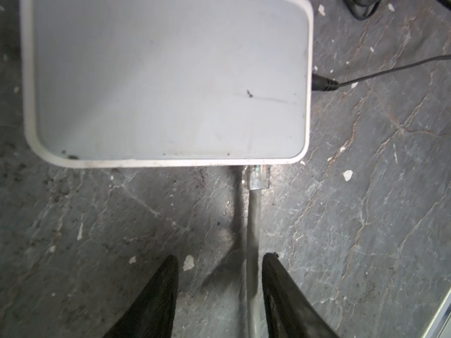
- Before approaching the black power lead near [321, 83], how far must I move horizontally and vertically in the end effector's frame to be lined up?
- 63 mm to the right and 75 mm up
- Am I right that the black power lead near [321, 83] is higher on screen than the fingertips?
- yes
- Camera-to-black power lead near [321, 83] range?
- 116 mm
